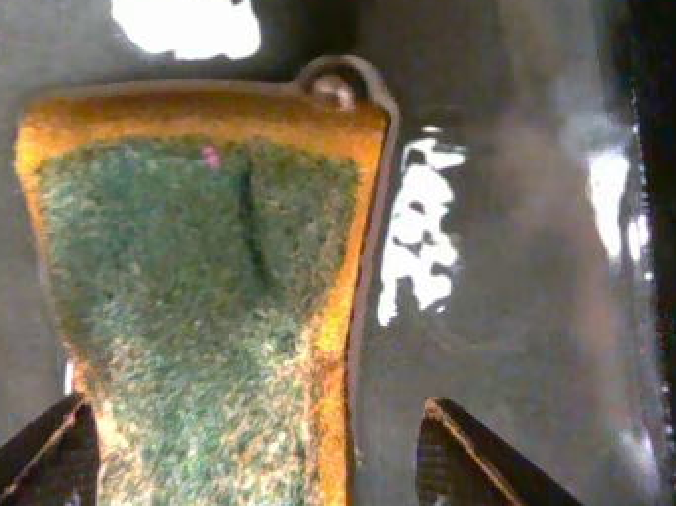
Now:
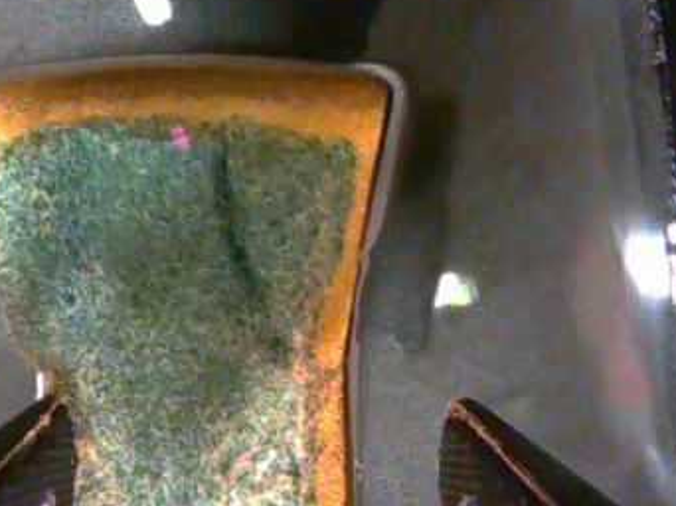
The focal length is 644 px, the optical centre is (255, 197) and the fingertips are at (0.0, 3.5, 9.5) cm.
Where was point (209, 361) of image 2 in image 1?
[230, 351]
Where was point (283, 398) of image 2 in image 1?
[292, 385]
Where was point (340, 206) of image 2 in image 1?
[345, 217]
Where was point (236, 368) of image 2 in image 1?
[252, 358]
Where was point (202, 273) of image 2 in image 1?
[226, 274]
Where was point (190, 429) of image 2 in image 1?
[213, 412]
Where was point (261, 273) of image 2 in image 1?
[275, 275]
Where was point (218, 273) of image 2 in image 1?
[240, 274]
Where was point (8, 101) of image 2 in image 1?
[54, 120]
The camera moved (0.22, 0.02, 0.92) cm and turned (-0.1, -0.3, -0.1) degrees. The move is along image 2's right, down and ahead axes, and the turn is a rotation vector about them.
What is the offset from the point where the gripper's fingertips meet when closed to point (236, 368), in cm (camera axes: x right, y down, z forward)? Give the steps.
Same point in image 1: (252, 358)
Lens distortion: small, but the point shifts too little to triangulate reliably
Estimated depth ≈ 9.4 cm
Right of the camera = (x − centre x) × depth ÷ focal length = (236 − 255) × 9.4 ÷ 644 = -0.3 cm
Down from the camera = (y − centre y) × depth ÷ focal length = (368 − 197) × 9.4 ÷ 644 = 2.5 cm
Offset = (right, down, depth) − fingertips = (-0.3, 2.5, 9.4) − (0.0, 3.5, 9.5) = (-0.3, -1.0, -0.1) cm
Between the fingers? yes
